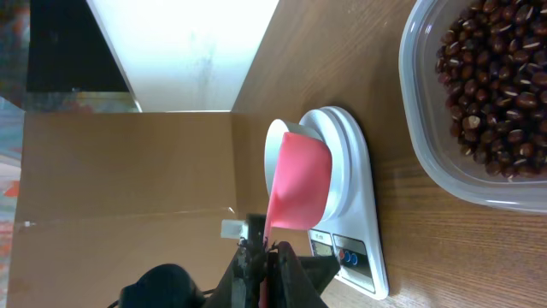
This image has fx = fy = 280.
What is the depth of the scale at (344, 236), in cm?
33.2
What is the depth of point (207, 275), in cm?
105.8
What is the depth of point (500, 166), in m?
0.13
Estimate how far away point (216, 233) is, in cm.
109.7
